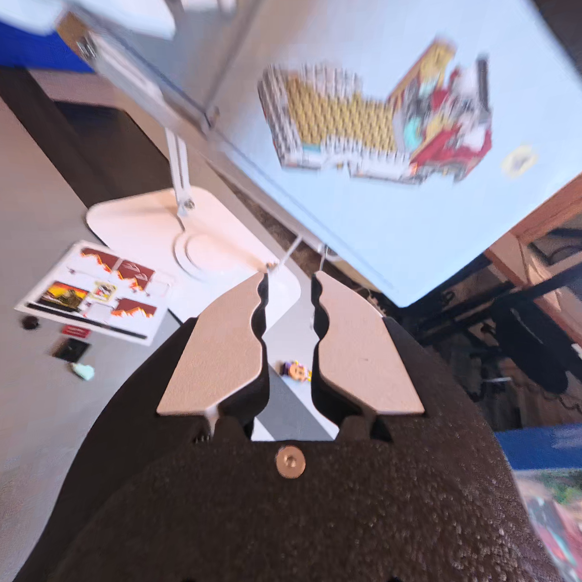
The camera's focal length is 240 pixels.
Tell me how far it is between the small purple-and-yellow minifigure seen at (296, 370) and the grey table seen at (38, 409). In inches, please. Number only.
7.9
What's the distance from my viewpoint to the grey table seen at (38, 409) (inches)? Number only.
6.5
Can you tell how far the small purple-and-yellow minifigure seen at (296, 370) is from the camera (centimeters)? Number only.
26.1
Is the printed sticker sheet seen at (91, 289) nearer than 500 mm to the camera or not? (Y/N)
Y
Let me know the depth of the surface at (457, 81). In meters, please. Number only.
0.117
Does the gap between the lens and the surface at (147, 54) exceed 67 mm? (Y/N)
Y
